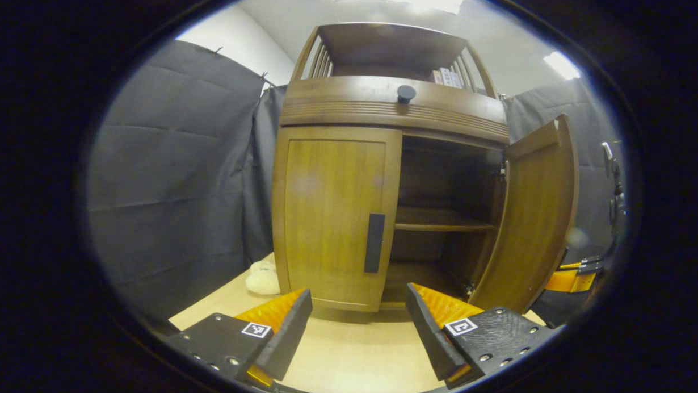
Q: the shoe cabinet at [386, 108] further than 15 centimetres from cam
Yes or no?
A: yes
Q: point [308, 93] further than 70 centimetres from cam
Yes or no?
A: no
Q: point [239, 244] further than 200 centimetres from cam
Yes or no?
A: no
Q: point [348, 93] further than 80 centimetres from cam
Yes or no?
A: no
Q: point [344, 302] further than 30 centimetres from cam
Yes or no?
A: yes
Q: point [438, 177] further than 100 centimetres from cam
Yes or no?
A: no
